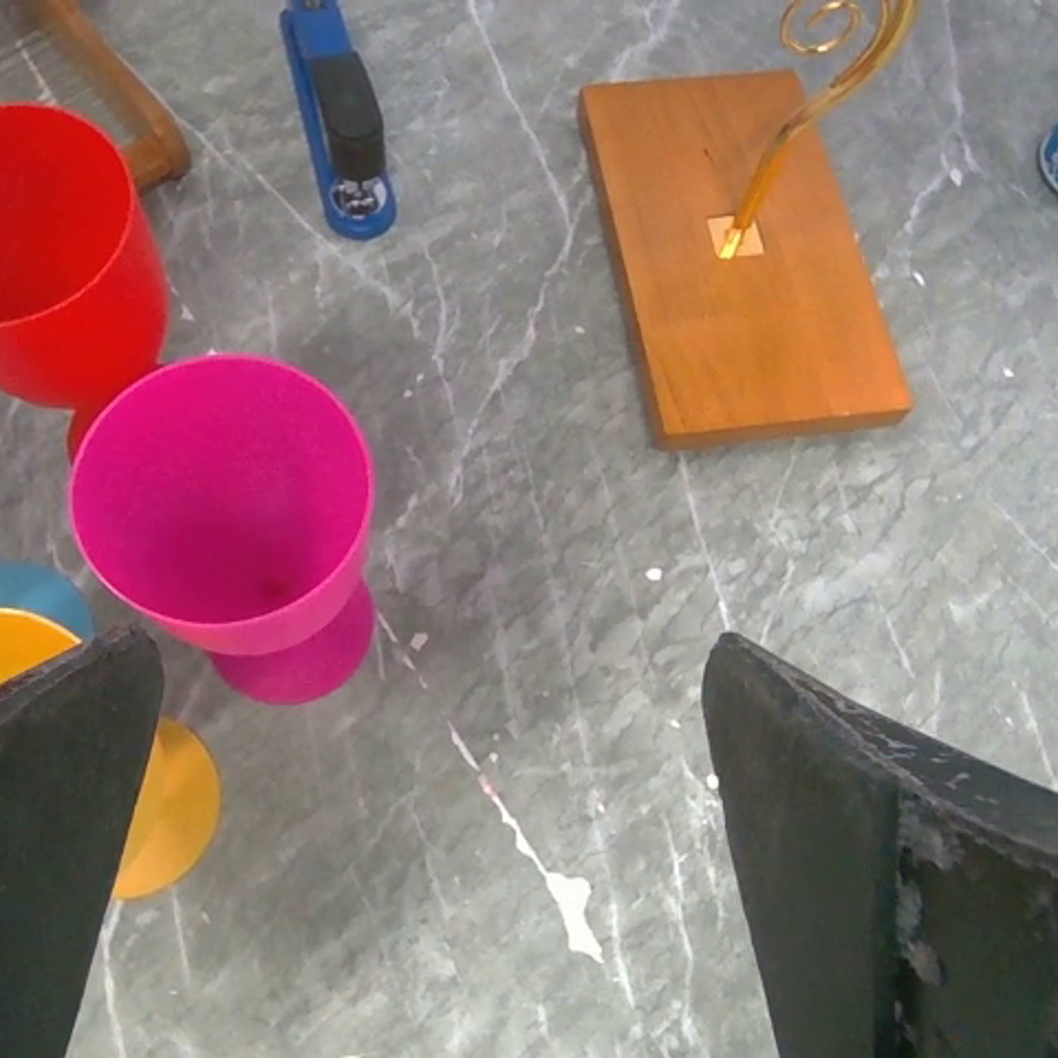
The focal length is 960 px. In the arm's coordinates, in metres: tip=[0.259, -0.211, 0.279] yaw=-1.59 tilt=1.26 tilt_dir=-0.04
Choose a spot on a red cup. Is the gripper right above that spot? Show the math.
Red cup: at (5, 232)
Where the gripper would land: (406, 807)
Gap right in the picture ≈ -0.150 m
Gap up in the picture ≈ 0.183 m
Picture right, in the arm's axes = (cos(yaw), sin(yaw)) = (cos(-1.59), sin(-1.59)) = (-0.019, -1.000)
Picture up, in the arm's axes = (-sin(yaw), cos(yaw)) = (1.000, -0.019)
Move = gap right × picture right + gap up × picture up = -0.150 × (-0.019, -1.000) + 0.183 × (1.000, -0.019) = (0.186, 0.147) m
Target = tip + move = (0.259, -0.211) + (0.186, 0.147) = (0.445, -0.064) m
Length of the move = √(0.186² + 0.147²) = 0.237 m
Lined up (within 0.02 m)? 0.237 ≥ 0.02, so no
